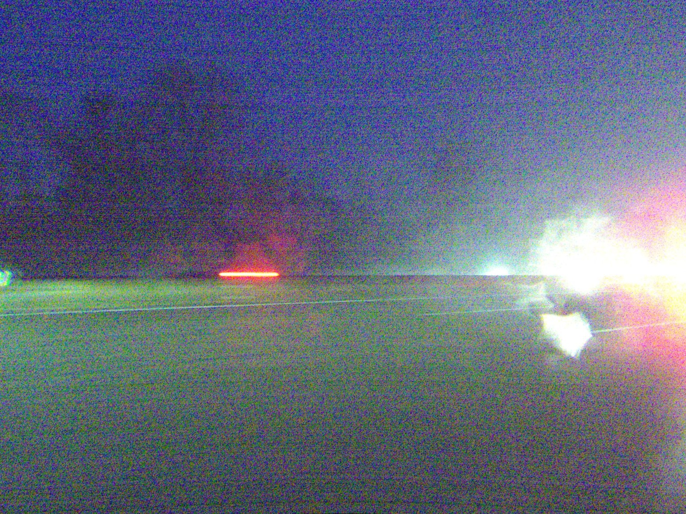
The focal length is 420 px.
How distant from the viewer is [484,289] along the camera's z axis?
773 inches

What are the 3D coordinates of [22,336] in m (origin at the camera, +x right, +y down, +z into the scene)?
(-5.62, 1.34, 7.39)

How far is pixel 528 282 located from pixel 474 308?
10.6m

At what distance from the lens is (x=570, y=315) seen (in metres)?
11.3

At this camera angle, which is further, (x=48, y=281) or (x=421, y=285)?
(x=421, y=285)

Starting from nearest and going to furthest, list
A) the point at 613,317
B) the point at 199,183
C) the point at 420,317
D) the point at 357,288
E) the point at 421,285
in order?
the point at 420,317
the point at 613,317
the point at 357,288
the point at 421,285
the point at 199,183

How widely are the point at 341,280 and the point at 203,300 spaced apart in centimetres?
520

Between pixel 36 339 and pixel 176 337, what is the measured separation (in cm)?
233

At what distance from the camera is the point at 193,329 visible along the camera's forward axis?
860cm

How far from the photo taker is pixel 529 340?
7909mm

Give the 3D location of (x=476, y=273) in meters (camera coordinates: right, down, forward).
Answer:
(6.35, 0.74, 20.04)

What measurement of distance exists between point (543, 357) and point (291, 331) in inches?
181

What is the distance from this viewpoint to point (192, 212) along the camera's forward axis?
6598cm

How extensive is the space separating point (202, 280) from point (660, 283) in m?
17.9

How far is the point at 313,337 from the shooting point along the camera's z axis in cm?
786

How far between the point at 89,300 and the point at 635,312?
1578 centimetres

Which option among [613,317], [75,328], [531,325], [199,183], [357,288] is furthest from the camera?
[199,183]

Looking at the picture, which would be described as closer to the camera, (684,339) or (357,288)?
(684,339)

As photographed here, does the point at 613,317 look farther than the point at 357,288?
No

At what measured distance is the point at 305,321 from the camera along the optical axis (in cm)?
960

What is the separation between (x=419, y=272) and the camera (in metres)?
21.9

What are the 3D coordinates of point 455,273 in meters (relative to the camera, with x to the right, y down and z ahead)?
(5.17, 0.74, 19.42)

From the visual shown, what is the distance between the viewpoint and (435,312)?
11.6 metres
